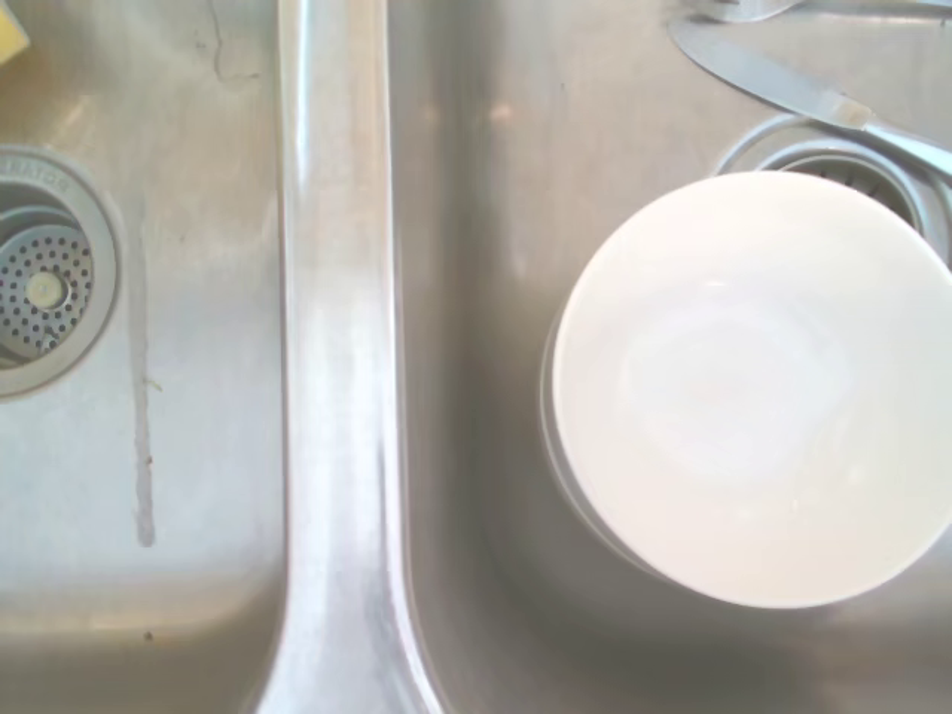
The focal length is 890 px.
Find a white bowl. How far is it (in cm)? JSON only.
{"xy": [751, 356], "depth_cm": 33.9}
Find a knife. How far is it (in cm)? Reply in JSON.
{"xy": [741, 67], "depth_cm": 42.8}
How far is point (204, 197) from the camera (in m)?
0.429
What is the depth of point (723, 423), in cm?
33.8
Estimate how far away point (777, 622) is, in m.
0.421
